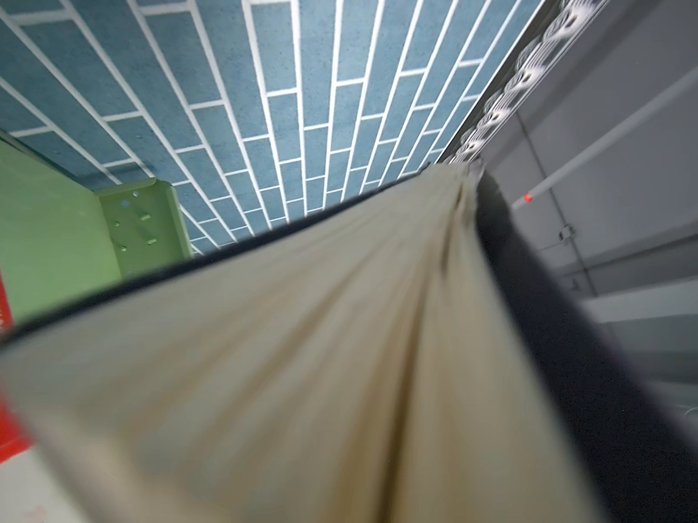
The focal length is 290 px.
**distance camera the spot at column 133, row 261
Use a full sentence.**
The camera sees the spot at column 133, row 261 at a depth of 37.6 cm.

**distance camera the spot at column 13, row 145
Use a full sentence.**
The camera sees the spot at column 13, row 145 at a depth of 31.3 cm.

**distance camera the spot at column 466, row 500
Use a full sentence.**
The camera sees the spot at column 466, row 500 at a depth of 6.2 cm.

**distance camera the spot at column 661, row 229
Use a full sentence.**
The camera sees the spot at column 661, row 229 at a depth of 195.6 cm.

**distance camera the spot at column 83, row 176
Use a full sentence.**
The camera sees the spot at column 83, row 176 at a depth of 37.4 cm.

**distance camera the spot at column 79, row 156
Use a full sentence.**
The camera sees the spot at column 79, row 156 at a depth of 34.8 cm.

